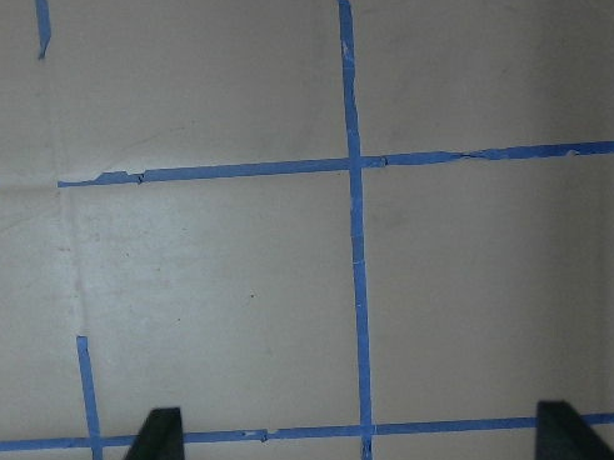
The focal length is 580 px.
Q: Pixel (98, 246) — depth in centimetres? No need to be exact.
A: 50 cm
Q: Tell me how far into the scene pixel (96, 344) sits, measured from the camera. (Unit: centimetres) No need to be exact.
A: 52 cm
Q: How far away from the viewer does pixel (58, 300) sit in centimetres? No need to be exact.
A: 51 cm
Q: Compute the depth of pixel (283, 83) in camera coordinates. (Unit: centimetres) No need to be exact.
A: 47 cm
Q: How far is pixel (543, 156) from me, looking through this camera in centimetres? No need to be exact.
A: 47 cm
